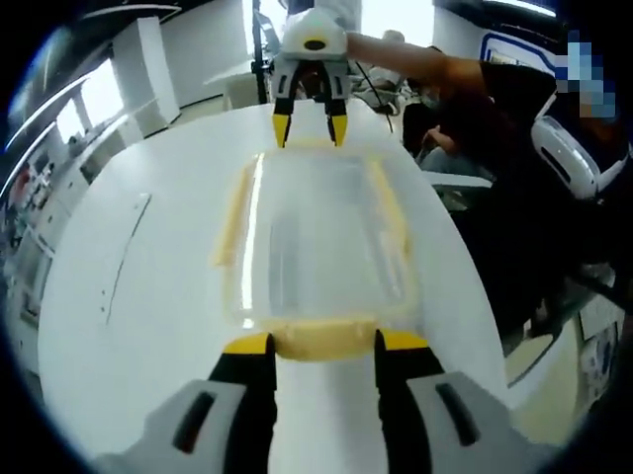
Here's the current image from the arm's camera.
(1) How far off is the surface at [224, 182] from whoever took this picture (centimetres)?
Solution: 34
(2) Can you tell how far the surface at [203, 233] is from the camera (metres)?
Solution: 0.27
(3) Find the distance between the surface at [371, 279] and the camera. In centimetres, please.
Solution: 21
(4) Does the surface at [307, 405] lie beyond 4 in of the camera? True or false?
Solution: True
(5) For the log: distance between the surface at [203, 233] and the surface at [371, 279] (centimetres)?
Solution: 24
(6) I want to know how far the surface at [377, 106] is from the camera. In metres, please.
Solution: 1.38
